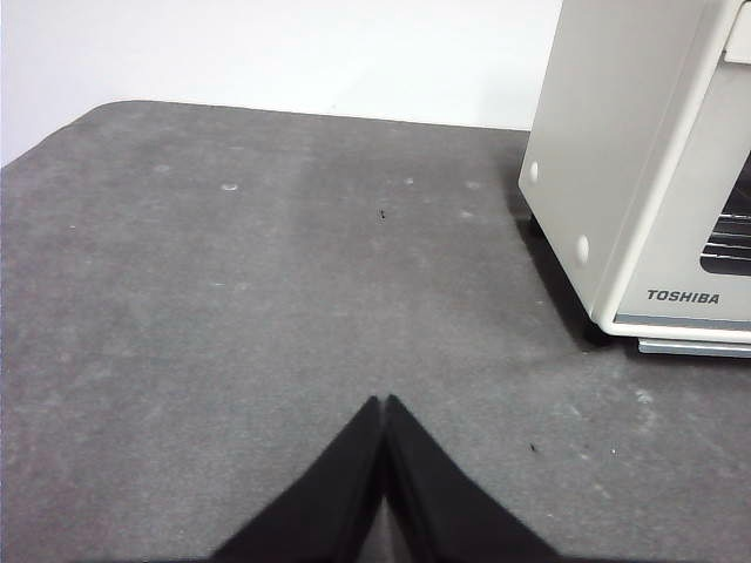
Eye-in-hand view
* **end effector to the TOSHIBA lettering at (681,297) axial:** 171 mm.
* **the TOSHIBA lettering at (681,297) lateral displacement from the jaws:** 164 mm right.
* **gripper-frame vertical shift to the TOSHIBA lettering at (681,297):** 41 mm down.
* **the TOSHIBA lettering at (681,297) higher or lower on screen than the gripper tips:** Higher.
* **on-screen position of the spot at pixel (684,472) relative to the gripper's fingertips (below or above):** Below.
